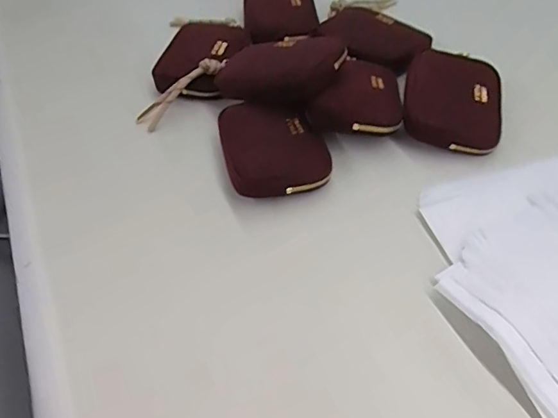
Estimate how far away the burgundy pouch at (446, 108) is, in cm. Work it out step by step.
Endpoints: (452, 53), (452, 151)
Physical size ≈ 8.7 cm
Size in pixels = 151 - 53 = 98 px
Focal length ≈ 480 px
Depth = focal length · physical size / size in pixels = 480 · 8.7 / 98 = 42.6 cm
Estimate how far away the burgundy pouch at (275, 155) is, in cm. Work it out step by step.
Endpoints: (222, 150), (328, 150)
Physical size ≈ 8.7 cm
Size in pixels = 328 - 222 = 106 px
Depth = focal length · physical size / size in pixels = 480 · 8.7 / 106 = 39.4 cm
